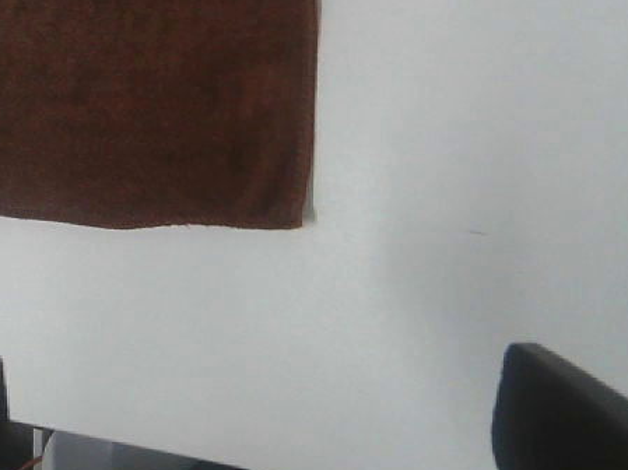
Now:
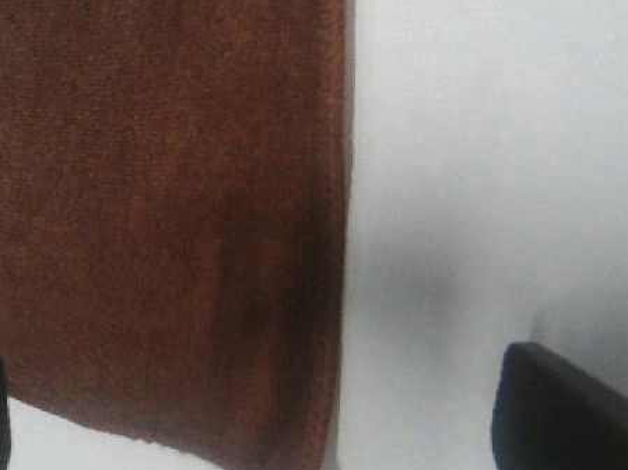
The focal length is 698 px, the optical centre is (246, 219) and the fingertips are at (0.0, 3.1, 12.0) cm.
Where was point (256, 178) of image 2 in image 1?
[260, 28]
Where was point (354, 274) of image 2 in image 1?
[324, 81]
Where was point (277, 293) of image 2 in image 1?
[274, 99]
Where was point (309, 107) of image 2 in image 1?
out of view
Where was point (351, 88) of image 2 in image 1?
out of view
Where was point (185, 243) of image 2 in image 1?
[210, 79]
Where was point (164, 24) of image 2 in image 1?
out of view
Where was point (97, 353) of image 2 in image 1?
[139, 173]
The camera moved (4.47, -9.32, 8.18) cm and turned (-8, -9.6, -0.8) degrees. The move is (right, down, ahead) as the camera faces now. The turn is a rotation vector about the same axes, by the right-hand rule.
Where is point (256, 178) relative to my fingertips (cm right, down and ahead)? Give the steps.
Same point in image 1: (260, 28)
Lens distortion: small
Corrected for the turn = (260, 28) rotated by (8, 9.6, 0.8) degrees = (386, -86)
Shift in y = -86 - 178 = -264 px
Pixels from centre = -86 - 219 = -305 px
Depth = (focal length · move down - pixels from centre · move ahead) / shift = (698 · (-9.32) - (-305) · 8.18) / (-264) = (-6505.36 - (-2494.9)) / (-264) = -4010.46 / (-264) = 15.2 cm
Right of the camera = (x - centre x) · depth / focal length = (256 - 246) · 15.2 / 698 = 0.2 cm
Down from the camera = (y - centre y) · depth / focal length = (178 - 219) · 15.2 / 698 = -0.9 cm
From the fingertips = (right, down, depth) - fingertips = (0.2, -0.9, 15.2) - (0.0, 3.1, 12.0) = (0.2, -4.0, 3.2) cm
Between the fingers? no
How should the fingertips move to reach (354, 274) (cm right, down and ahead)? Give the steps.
Same point in image 1: (324, 81)
Lens distortion: small
Corrected for the turn = (324, 81) rotated by (8, 9.6, 0.8) degrees = (454, -29)
Shift in y = -29 - 274 = -303 px
Pixels from centre = -29 - 219 = -248 px
Depth = (focal length · move down - pixels from centre · move ahead) / shift = (698 · (-9.32) - (-248) · 8.18) / (-303) = (-6505.36 - (-2028.64)) / (-303) = -4476.72 / (-303) = 14.8 cm
Right of the camera = (x - centre x) · depth / focal length = (354 - 246) · 14.8 / 698 = 2.3 cm
Down from the camera = (y - centre y) · depth / focal length = (274 - 219) · 14.8 / 698 = 1.2 cm
From the fingertips = (right, down, depth) - fingertips = (2.3, 1.2, 14.8) - (0.0, 3.1, 12.0) = (2.3, -1.9, 2.8) cm
Between the fingers? no
